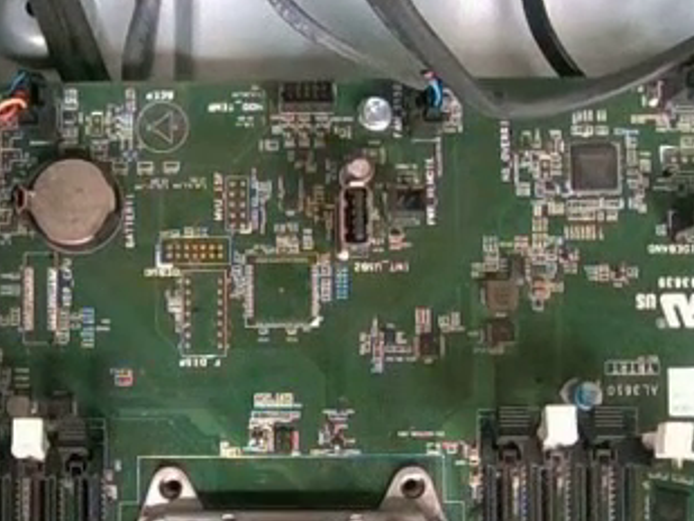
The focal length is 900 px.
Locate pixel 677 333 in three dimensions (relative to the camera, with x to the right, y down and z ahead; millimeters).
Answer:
(77, 17, 215)

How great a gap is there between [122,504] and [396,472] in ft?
0.210

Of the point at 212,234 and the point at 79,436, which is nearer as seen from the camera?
the point at 79,436

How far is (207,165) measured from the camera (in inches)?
8.36

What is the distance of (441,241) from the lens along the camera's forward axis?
0.214 meters

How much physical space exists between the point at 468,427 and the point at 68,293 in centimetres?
9.9

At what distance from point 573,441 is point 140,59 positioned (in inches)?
5.47

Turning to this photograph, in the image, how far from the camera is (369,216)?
20.0 centimetres

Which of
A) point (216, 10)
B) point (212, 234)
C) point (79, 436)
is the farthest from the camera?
point (216, 10)

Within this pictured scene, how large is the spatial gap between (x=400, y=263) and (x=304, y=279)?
0.075 ft

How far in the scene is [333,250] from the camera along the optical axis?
212 millimetres

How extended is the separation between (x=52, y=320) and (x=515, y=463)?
0.363ft

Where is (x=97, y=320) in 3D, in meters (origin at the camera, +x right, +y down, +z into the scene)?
(-0.058, 0.014, 0.205)

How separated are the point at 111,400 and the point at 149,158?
0.190 ft

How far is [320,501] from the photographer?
7.97 inches

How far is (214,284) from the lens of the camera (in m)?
0.208

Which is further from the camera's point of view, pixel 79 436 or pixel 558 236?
pixel 558 236

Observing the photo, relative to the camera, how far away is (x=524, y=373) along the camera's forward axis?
0.692 ft

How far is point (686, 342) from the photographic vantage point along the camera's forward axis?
0.215 metres

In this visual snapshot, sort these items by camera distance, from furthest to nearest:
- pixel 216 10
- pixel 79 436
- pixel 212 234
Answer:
pixel 216 10, pixel 212 234, pixel 79 436

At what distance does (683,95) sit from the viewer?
224 millimetres

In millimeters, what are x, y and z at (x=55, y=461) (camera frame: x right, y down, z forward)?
(-66, 46, 194)

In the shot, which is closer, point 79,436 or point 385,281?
point 79,436
